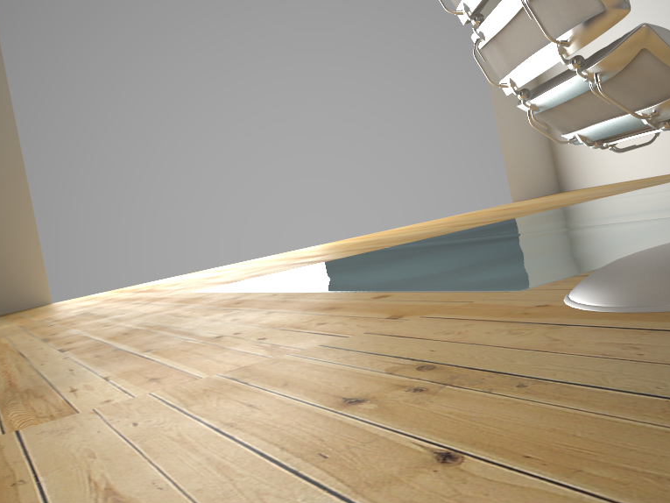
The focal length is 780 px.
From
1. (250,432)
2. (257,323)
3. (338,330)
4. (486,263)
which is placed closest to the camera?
(250,432)

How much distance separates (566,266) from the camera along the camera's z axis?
184cm

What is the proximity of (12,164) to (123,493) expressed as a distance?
5.65 meters

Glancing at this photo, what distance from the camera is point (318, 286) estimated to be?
104 inches

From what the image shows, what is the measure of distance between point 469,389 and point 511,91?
0.73 meters

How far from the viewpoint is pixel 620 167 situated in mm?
7476

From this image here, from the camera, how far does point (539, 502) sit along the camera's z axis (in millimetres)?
554

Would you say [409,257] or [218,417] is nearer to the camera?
[218,417]

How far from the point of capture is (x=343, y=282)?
2.61 meters

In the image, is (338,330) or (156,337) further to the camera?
(156,337)

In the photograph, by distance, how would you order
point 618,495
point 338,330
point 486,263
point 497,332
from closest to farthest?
point 618,495, point 497,332, point 338,330, point 486,263

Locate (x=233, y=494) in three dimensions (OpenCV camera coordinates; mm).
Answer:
(-90, 215, 696)

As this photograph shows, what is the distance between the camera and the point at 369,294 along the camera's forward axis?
2.09 m

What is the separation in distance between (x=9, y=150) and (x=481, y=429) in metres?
5.82

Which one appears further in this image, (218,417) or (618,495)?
(218,417)

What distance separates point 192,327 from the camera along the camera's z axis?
2169 mm

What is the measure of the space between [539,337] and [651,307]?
6.8 inches

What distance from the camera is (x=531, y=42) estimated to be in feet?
4.04

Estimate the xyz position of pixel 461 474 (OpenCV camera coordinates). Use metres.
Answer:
(0.10, 0.18, 0.64)

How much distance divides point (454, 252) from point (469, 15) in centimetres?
162

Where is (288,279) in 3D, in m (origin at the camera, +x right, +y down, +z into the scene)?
(-0.20, 0.12, 3.28)

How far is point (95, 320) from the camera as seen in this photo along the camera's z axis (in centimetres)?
321

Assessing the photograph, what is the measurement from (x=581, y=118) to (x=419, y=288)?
2.48ft
